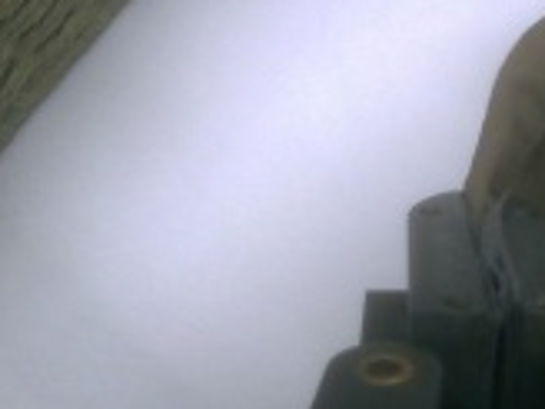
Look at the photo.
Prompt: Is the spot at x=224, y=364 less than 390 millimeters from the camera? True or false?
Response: True.

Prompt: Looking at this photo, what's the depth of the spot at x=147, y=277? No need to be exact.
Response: 235 millimeters.

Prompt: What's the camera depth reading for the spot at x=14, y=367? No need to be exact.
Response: 242 millimeters.

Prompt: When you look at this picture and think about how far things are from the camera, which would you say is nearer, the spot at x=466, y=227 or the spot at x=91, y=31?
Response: The spot at x=466, y=227.

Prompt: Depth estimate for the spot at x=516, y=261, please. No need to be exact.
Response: 83 millimeters.

